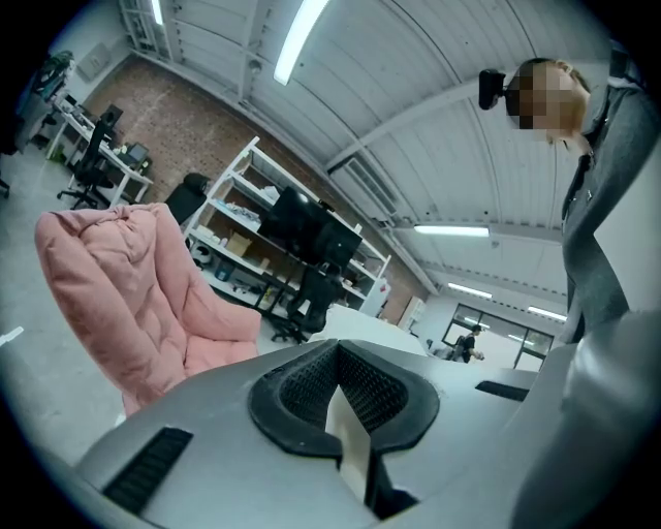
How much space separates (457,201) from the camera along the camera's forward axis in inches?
77.25

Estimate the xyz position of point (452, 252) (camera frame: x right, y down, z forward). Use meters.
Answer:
(2.772, -0.249, 3.168)

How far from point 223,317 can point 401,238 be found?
427.0 cm

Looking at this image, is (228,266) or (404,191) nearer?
(228,266)

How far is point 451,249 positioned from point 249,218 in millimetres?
4010

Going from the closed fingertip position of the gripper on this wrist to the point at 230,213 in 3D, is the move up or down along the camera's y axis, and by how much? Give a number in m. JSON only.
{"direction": "up", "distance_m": 0.670}

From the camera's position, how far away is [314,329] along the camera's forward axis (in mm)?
1735

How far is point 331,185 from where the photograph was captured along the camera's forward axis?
2940 millimetres

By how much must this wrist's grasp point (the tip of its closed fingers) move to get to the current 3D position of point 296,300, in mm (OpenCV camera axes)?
(-471, 400, 1746)

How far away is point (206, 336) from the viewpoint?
53.4 cm

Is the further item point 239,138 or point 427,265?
point 427,265

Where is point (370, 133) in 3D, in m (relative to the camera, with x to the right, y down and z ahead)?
(0.452, -1.656, 1.638)

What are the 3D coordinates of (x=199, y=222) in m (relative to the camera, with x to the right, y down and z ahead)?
(-2.078, -0.626, 1.932)

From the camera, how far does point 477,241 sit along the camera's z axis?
7.618ft

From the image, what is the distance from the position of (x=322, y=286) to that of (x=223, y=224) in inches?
74.41

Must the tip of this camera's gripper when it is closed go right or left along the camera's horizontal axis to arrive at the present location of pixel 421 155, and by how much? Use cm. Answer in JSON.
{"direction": "right", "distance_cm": 114.2}

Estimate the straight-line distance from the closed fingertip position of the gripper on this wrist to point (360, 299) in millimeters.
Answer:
3176

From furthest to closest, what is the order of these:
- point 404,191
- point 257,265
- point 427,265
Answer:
point 427,265 → point 404,191 → point 257,265

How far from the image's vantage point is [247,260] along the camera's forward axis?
1.950m

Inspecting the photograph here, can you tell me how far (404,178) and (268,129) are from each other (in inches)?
97.50

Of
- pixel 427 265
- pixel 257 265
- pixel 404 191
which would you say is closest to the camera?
pixel 257 265

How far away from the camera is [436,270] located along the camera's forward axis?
4080mm

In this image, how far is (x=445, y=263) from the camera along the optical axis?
3819 millimetres

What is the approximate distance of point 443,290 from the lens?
5294 mm

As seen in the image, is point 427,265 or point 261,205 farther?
point 427,265

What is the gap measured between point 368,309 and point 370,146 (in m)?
2.972

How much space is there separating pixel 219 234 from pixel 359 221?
2766 mm
